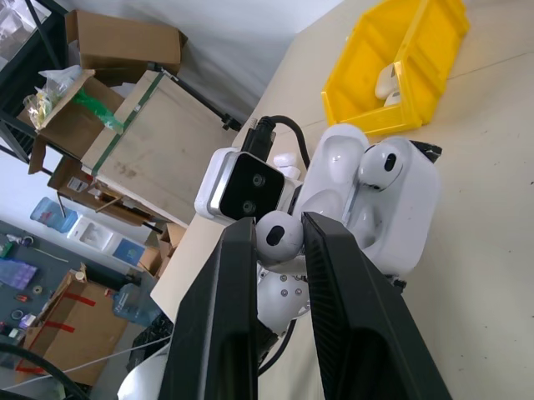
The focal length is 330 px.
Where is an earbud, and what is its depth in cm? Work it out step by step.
Location: (380, 164)
Edge pixels: (371, 186), (389, 145)
Size in the image = √((389 - 371)² + (186 - 145)²) = 45 px
True size ≈ 1.7 cm
Distance from the camera = focal length · true size / size in the image = 330 · 1.7 / 45 = 12.5 cm
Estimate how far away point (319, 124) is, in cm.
54.2
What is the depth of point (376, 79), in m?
0.440
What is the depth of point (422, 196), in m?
0.125
